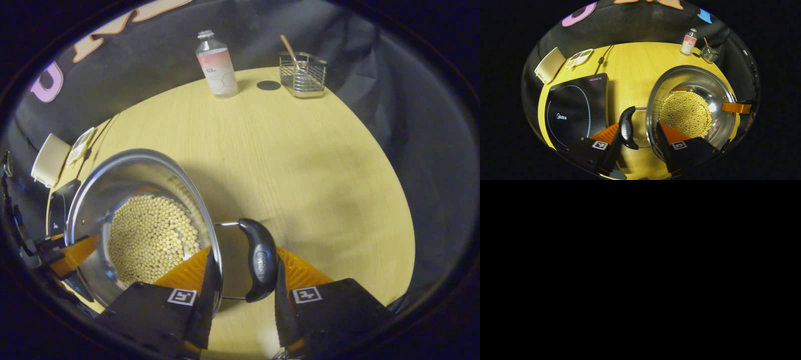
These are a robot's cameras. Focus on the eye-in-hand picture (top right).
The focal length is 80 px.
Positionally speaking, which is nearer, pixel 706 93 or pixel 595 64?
pixel 706 93

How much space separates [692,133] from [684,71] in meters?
0.172

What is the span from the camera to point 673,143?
66mm

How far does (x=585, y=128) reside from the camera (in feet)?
0.366

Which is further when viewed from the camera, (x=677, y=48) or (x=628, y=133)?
(x=677, y=48)

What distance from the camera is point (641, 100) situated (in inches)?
7.96

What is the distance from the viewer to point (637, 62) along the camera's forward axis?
0.916 ft

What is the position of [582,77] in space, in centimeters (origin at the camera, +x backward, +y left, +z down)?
(-17.9, 16.1, -4.4)

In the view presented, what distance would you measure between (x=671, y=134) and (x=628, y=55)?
340mm

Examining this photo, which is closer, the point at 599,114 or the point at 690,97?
the point at 599,114

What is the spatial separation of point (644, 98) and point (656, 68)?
13.6 cm

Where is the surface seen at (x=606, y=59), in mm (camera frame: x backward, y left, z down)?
(-297, 145, -160)

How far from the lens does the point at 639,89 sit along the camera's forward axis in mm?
219

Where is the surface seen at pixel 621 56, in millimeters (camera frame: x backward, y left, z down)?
(-300, 79, -163)

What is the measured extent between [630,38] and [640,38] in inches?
2.21

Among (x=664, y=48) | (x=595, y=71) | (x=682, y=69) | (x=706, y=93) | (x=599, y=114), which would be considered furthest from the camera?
(x=664, y=48)

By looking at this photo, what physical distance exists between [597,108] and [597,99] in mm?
22

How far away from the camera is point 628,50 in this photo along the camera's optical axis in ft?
1.075

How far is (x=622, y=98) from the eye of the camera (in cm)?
20.4

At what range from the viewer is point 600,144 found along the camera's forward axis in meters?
0.061

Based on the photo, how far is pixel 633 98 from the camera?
0.205m

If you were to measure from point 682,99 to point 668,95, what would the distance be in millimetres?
44

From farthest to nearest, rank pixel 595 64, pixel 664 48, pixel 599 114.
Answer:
pixel 664 48 → pixel 595 64 → pixel 599 114
